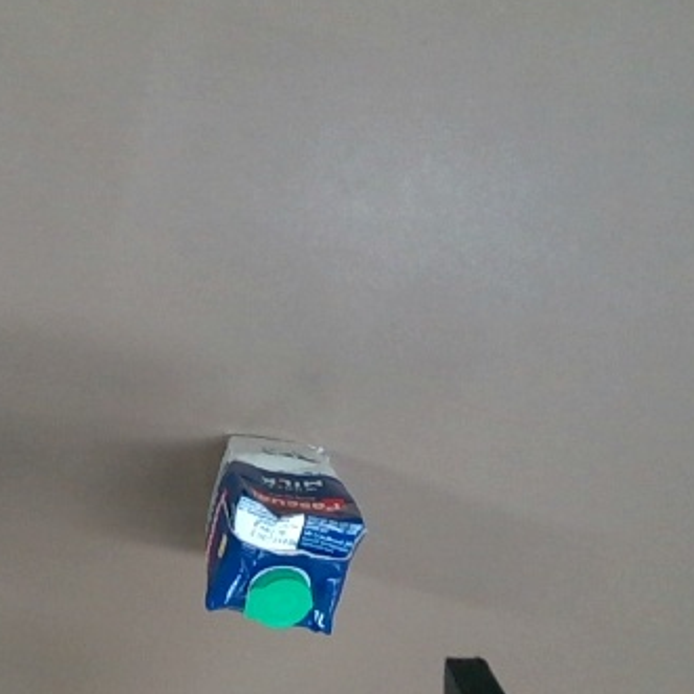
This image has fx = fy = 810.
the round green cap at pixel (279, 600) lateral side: Right
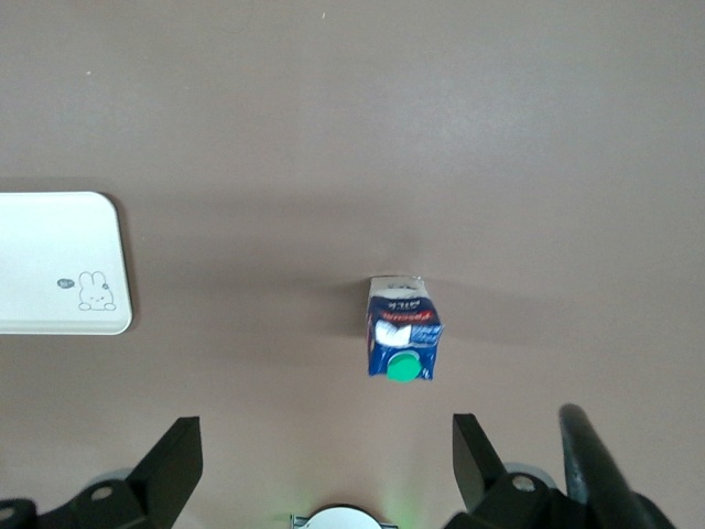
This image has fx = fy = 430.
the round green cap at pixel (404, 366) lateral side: Right
